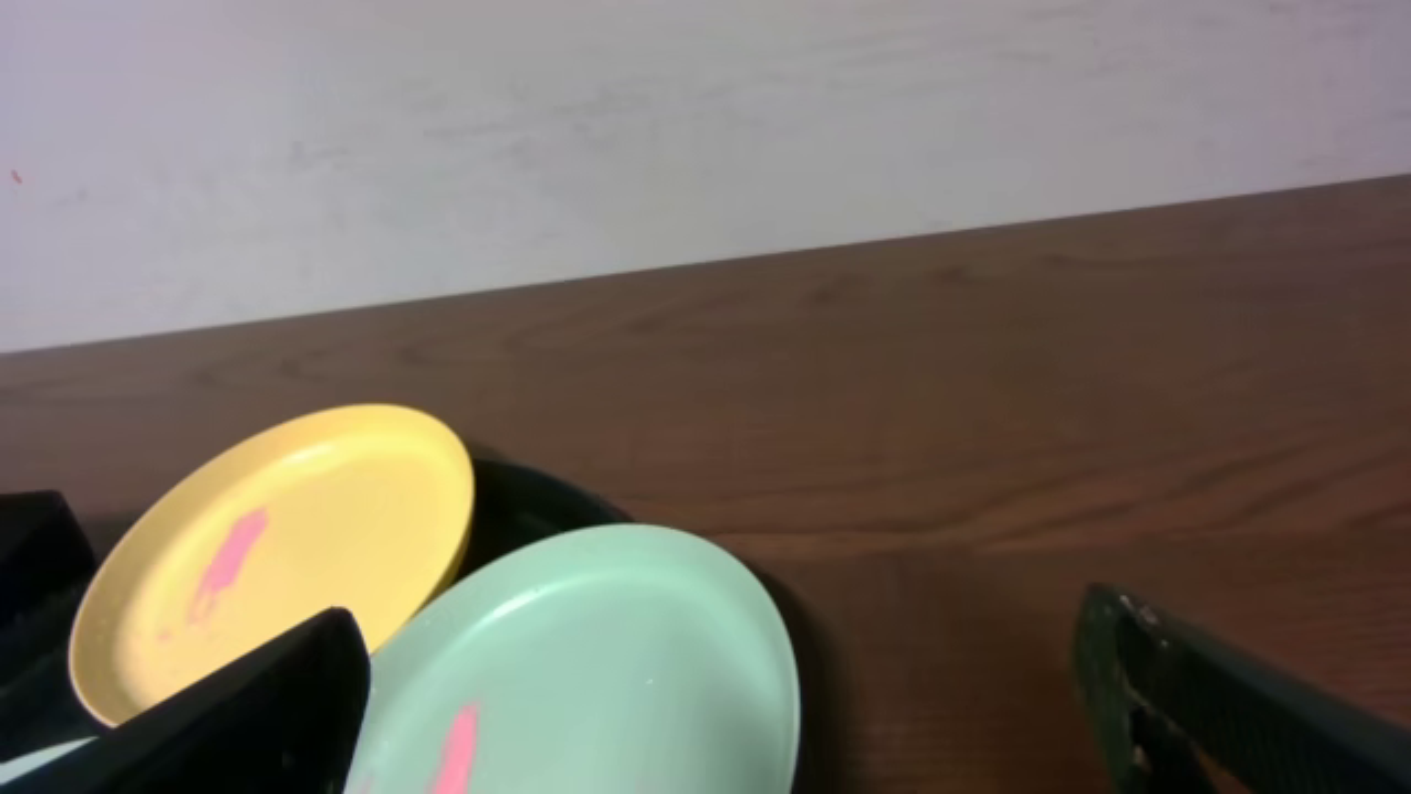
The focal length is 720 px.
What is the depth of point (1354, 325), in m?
0.38
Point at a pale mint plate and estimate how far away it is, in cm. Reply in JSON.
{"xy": [589, 676], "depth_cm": 26.7}
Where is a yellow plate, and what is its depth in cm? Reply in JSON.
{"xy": [316, 521], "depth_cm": 38.0}
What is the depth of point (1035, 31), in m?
0.48
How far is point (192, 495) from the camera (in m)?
0.37
